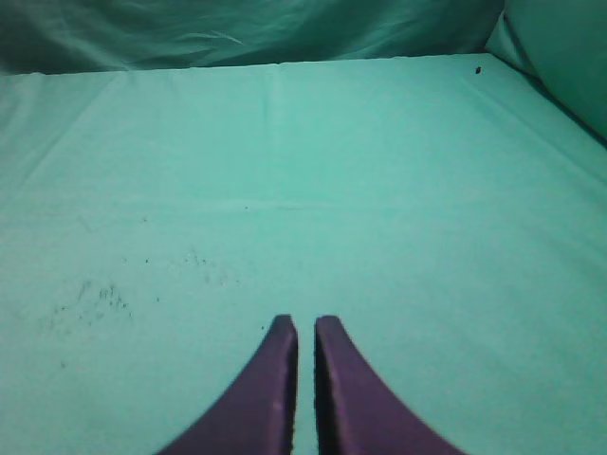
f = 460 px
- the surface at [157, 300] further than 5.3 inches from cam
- Yes.
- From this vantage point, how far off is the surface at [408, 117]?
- Around 20.6 inches.
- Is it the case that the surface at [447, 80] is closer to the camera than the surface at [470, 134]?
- No.
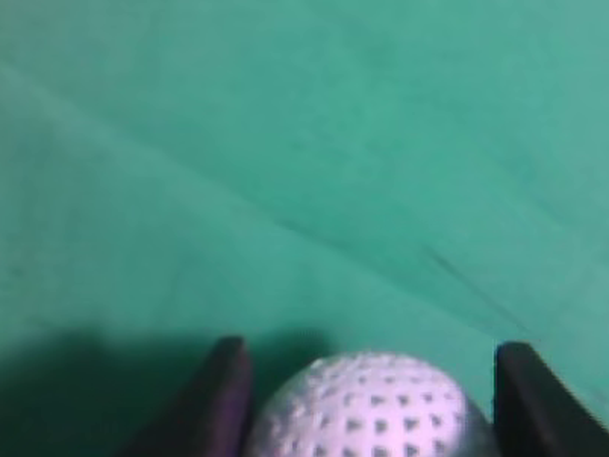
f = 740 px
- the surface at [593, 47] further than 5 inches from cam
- Yes.
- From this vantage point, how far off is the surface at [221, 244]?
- Around 7.4 inches.
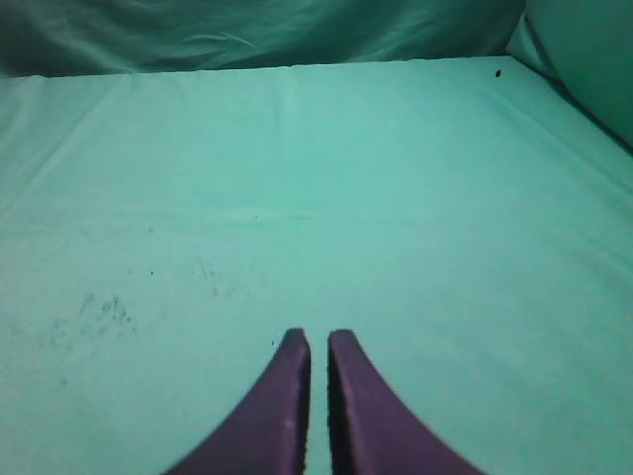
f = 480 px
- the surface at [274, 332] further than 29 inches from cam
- No.
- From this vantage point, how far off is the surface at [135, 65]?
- Around 28.1 inches.
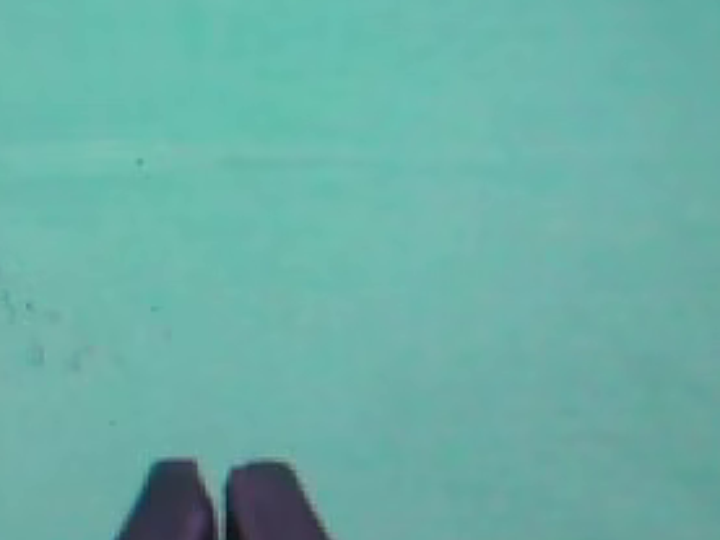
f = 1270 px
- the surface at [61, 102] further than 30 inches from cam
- No.
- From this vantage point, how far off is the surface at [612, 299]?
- Around 13.6 inches.
